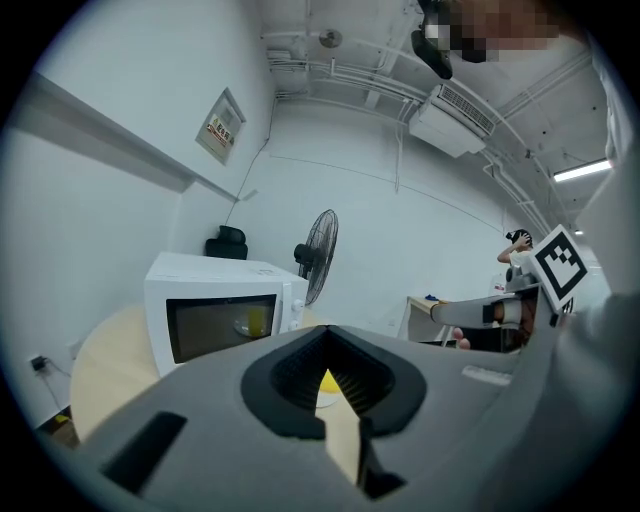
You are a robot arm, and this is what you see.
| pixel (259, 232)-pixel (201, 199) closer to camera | pixel (201, 199) |
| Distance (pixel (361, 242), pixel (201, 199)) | 164 cm |
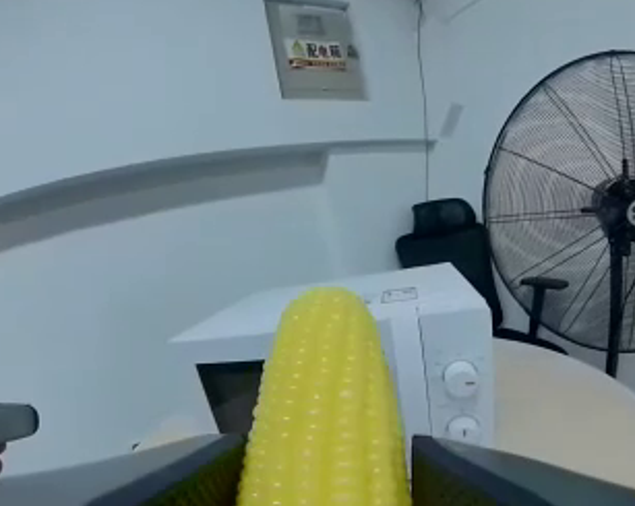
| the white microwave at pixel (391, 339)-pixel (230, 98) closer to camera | the white microwave at pixel (391, 339) |
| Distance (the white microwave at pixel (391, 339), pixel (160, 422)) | 126 cm |
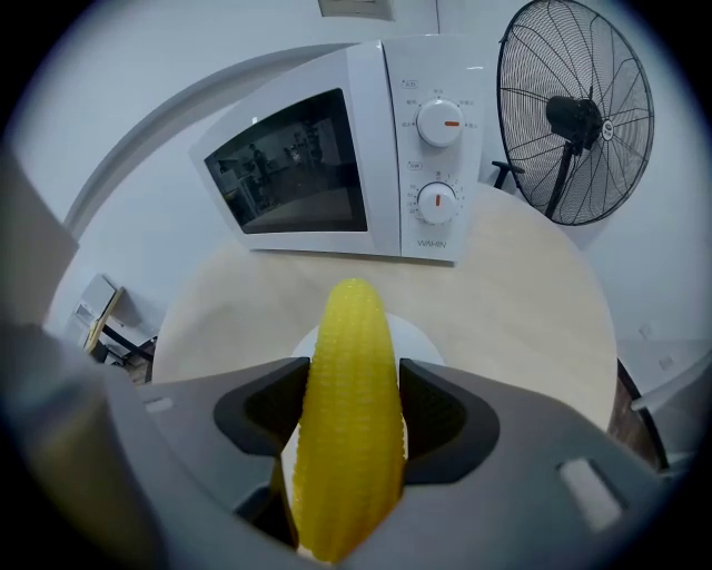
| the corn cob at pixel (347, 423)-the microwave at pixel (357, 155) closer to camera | the corn cob |
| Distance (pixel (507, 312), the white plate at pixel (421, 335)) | 12 cm |
